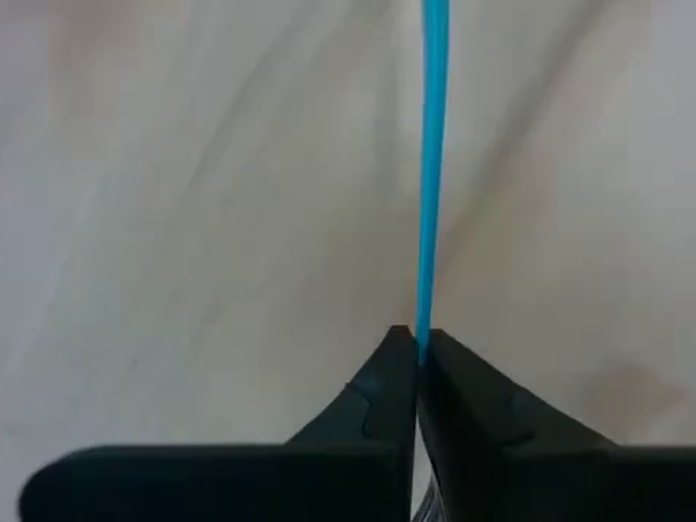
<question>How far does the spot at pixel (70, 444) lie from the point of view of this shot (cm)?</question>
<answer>12.5 centimeters</answer>
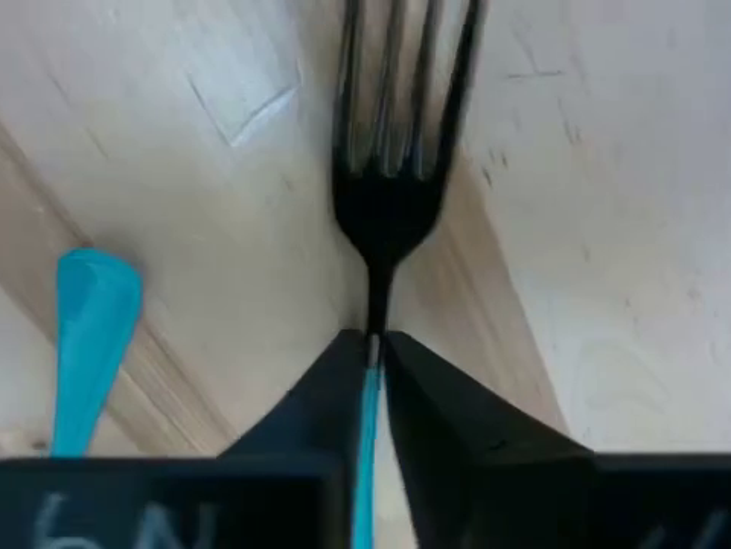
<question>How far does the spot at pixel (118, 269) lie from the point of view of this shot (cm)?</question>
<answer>8.6 centimeters</answer>
